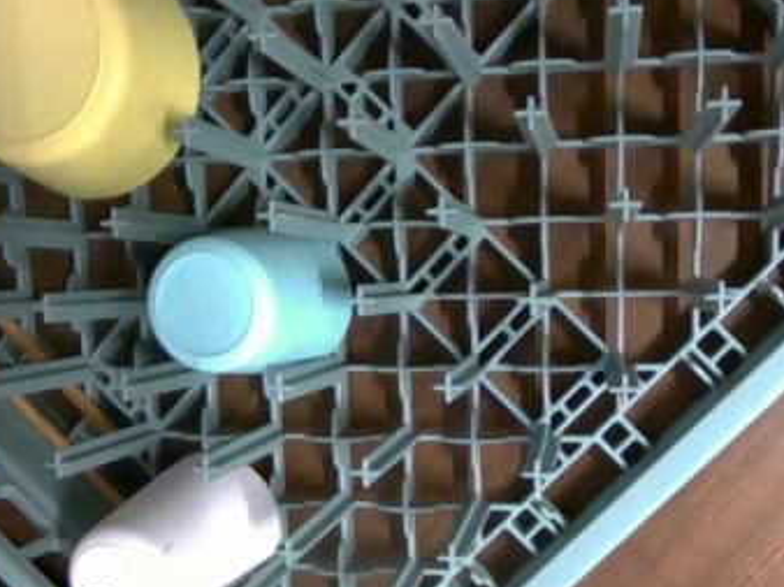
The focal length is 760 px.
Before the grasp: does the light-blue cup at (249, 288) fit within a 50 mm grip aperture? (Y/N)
N
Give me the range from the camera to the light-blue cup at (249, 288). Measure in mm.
310 mm
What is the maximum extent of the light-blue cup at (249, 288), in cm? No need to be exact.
10 cm
